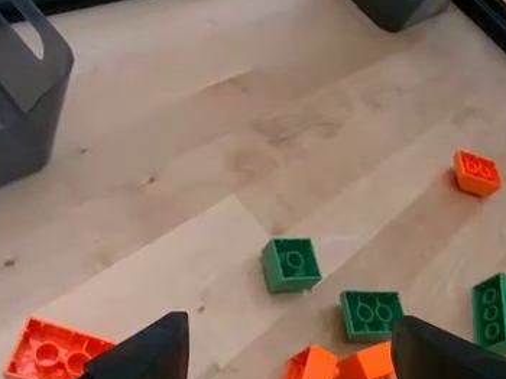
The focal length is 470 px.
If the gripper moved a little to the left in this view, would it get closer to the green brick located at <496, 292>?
no
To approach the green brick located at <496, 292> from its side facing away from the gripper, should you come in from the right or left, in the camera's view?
right
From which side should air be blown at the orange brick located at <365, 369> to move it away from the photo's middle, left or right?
left
